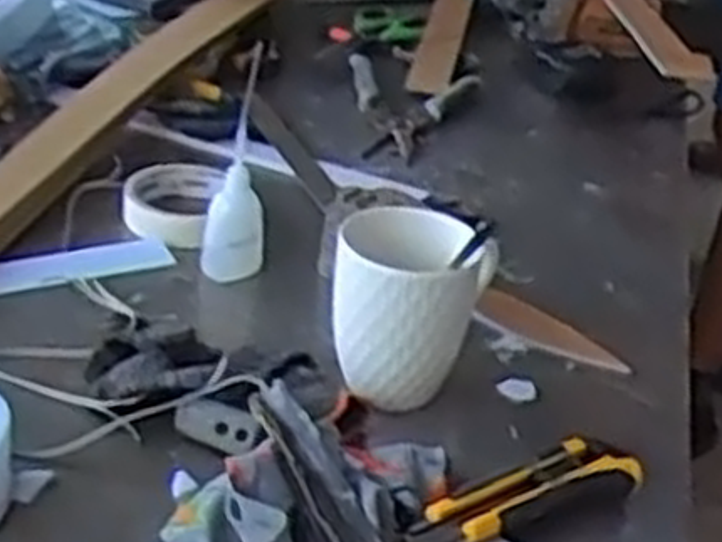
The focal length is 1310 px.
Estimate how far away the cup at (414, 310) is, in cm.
77.2
